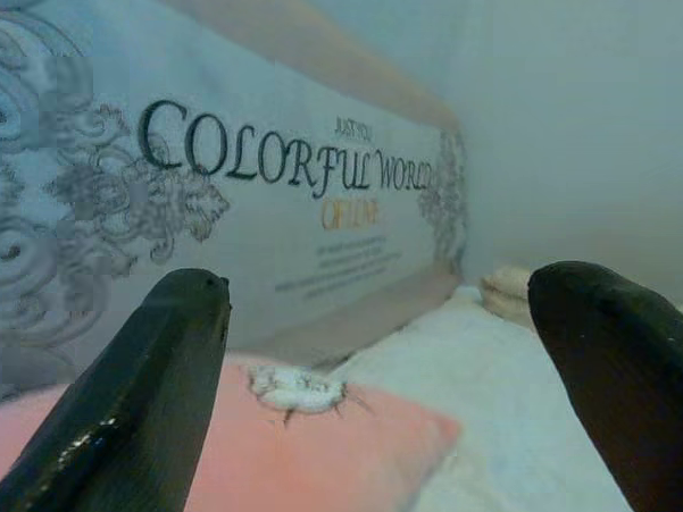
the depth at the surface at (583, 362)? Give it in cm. Around 8.3 centimetres.
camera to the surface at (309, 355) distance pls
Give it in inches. About 24.1 inches.
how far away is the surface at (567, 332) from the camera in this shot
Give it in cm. Somewhere near 8.7 centimetres.
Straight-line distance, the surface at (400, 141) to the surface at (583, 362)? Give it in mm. Somewhere around 738 millimetres.
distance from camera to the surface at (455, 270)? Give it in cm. Maybe 110.0 centimetres.
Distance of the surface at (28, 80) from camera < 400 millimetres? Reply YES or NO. YES.
